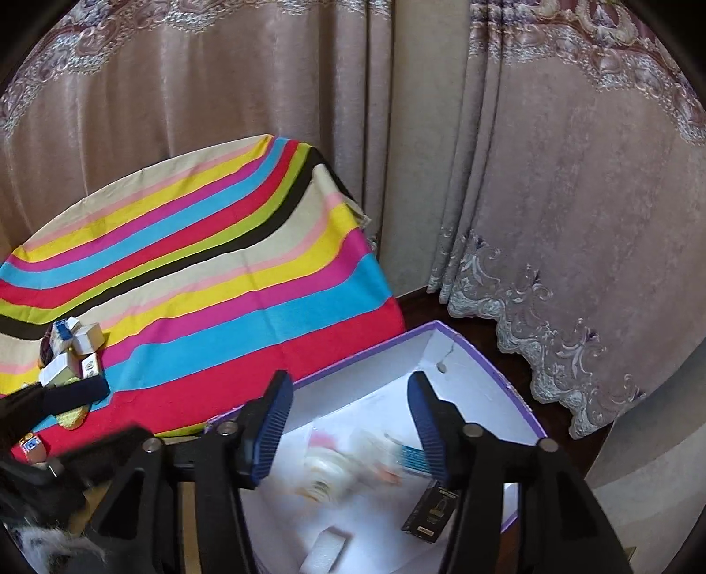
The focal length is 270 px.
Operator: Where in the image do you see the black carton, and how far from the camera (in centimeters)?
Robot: (435,512), 22.8cm
